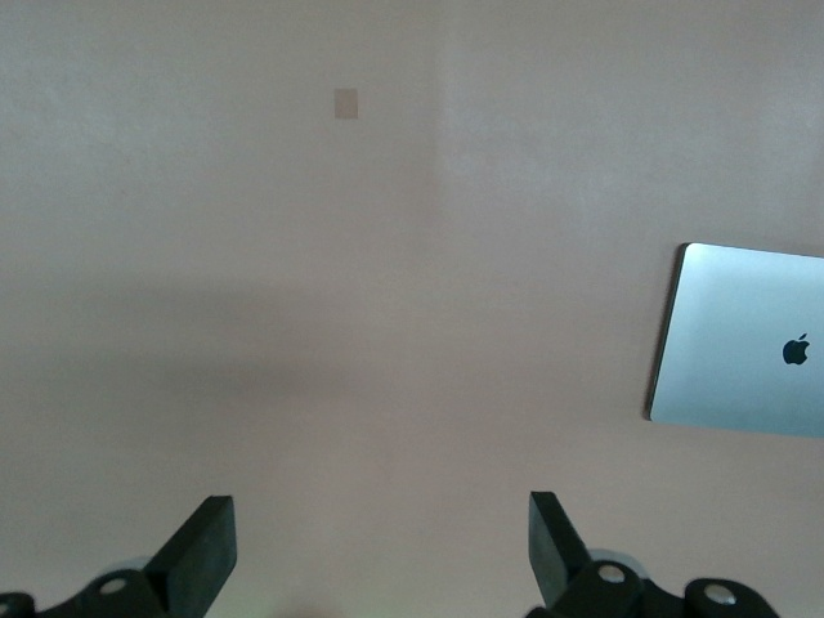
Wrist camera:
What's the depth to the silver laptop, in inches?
22.3 in

